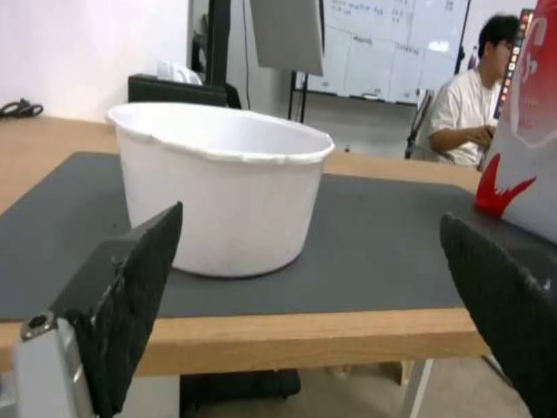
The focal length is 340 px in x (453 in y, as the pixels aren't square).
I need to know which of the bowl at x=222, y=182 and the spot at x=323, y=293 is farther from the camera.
The more distant is the spot at x=323, y=293.
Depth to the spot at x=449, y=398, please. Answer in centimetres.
Approximately 137.7cm.
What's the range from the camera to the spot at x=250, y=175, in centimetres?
28.0cm or so.
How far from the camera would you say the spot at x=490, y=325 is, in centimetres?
About 9.9cm from the camera.
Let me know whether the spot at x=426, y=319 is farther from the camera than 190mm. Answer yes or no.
Yes
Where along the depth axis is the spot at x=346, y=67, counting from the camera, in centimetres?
Its depth is about 296.2cm.
